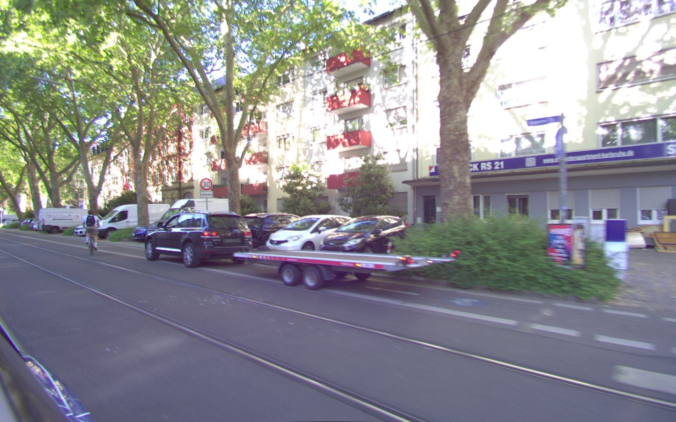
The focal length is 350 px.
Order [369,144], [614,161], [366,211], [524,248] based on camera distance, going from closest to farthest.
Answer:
1. [524,248]
2. [614,161]
3. [366,211]
4. [369,144]

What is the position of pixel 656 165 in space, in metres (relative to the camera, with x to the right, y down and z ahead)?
(12.83, -1.71, 13.91)

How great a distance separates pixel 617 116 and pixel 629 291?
42.6 ft

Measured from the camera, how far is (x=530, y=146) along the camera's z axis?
18.8 metres

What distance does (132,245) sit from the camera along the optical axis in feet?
70.2

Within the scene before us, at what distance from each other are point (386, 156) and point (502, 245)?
17055 millimetres

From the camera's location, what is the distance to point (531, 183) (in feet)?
59.5

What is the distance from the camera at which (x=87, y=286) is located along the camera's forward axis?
779cm

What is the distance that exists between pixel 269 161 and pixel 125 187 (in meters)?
27.3

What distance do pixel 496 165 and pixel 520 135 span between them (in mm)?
2419

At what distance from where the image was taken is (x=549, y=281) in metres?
6.83

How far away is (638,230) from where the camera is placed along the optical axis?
1491 cm

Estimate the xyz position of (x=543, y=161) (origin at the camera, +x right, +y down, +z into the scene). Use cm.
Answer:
(995, -224, 1659)

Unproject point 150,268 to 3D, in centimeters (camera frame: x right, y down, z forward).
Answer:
(-579, 181, 1115)

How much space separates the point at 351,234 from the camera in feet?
36.3

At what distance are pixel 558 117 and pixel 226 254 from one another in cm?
901

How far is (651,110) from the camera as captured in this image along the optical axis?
604 inches

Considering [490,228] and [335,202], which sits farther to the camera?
[335,202]

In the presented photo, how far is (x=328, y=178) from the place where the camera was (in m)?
25.8

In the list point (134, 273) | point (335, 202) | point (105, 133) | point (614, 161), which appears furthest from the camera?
point (105, 133)

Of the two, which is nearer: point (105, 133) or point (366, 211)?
point (366, 211)

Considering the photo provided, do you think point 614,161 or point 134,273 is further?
point 614,161

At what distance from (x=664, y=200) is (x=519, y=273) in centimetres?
1349
